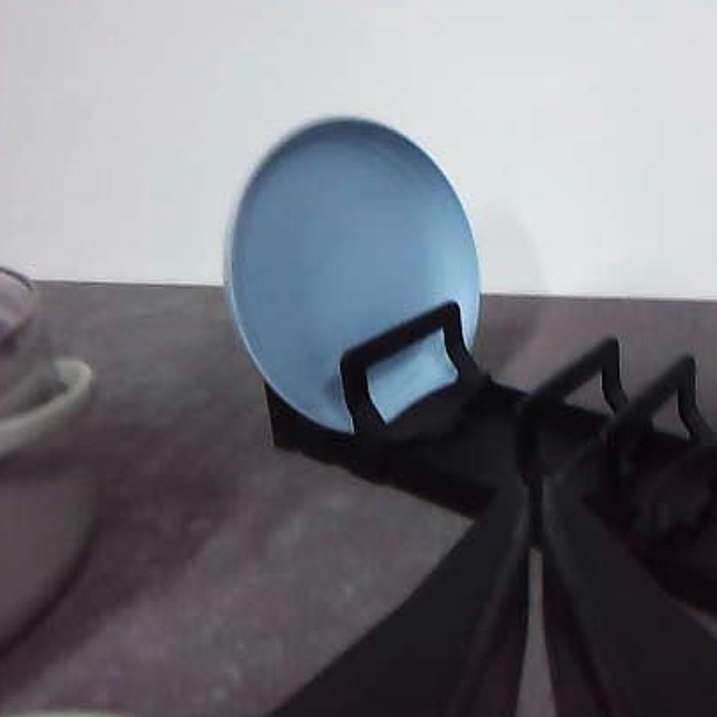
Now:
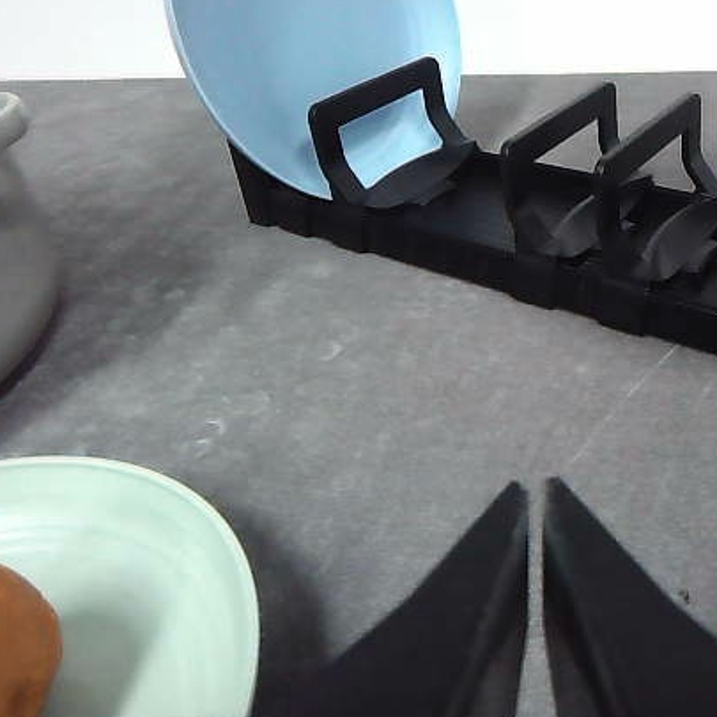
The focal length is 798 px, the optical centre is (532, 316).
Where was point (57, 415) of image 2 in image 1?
[82, 655]
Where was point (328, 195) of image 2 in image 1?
[351, 430]
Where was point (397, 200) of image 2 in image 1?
[414, 433]
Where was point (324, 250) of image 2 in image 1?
[342, 480]
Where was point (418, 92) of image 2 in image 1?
[439, 331]
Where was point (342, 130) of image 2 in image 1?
[369, 370]
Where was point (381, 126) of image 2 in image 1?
[403, 358]
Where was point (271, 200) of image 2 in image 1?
[297, 427]
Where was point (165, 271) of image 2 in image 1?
[192, 498]
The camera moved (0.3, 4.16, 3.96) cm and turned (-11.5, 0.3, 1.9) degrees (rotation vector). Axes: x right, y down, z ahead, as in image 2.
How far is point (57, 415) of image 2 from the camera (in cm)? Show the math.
Same point in image 1: (82, 655)
Lens distortion: small
Without the rotation = (82, 655) rotated by (11.5, -0.3, -1.9) degrees = (113, 493)
Shift in y = 493 - 415 = 78 px
Pixels from centre = 493 - 316 = 177 px
Depth = (focal length × move down - pixels from centre × move ahead) / shift = (798 × 4.16 - 177 × 3.96) / 78 = (3319.68 - 700.92) / 78 = 2618.76 / 78 = 33.6 cm
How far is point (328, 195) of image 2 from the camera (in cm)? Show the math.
Same point in image 1: (351, 430)
Lens distortion: small
Without the rotation = (351, 430) rotated by (11.5, -0.3, -1.9) degrees = (349, 275)
Shift in y = 275 - 195 = 80 px
Pixels from centre = 275 - 316 = -41 px
Depth = (focal length × move down - pixels from centre × move ahead) / shift = (798 × 4.16 - (-41) × 3.96) / 80 = (3319.68 - (-162.36)) / 80 = 3482.04 / 80 = 43.5 cm
